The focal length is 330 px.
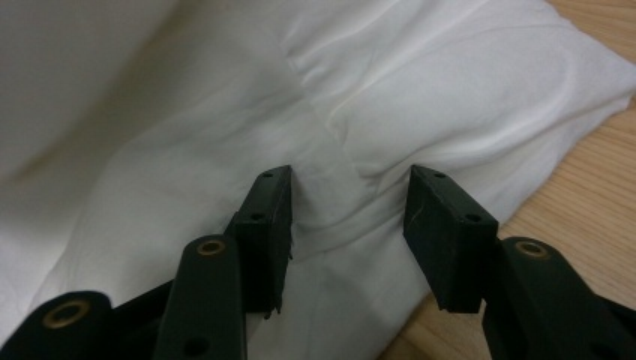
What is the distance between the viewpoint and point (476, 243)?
7.1 centimetres

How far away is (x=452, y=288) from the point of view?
7.5 centimetres

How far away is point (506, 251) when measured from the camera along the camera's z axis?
68 millimetres

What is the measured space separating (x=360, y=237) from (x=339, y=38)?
0.354 ft

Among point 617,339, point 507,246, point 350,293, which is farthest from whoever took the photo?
point 350,293

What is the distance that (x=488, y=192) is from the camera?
0.119 metres

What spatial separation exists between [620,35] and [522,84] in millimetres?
44

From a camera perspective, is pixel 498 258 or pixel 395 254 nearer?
pixel 498 258

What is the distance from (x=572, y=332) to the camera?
51mm

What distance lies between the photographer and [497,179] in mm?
121

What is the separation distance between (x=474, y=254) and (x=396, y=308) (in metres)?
0.037

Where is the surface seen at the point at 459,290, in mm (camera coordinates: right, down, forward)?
(33, 25, 75)

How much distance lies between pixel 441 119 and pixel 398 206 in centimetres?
4.6

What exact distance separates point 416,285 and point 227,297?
0.065 meters

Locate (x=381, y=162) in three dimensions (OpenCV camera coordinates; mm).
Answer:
(24, -6, 124)

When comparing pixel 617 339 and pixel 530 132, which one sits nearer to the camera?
pixel 617 339

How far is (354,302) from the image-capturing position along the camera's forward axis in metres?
0.102

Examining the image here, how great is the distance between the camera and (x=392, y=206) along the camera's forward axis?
119 millimetres

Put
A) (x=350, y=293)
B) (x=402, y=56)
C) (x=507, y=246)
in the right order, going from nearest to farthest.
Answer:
(x=507, y=246), (x=350, y=293), (x=402, y=56)

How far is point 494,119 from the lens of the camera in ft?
0.438

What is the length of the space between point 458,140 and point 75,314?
13.0 cm

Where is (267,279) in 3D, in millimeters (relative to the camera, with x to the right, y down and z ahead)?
(-12, 24, 77)

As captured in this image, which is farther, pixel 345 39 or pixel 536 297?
pixel 345 39
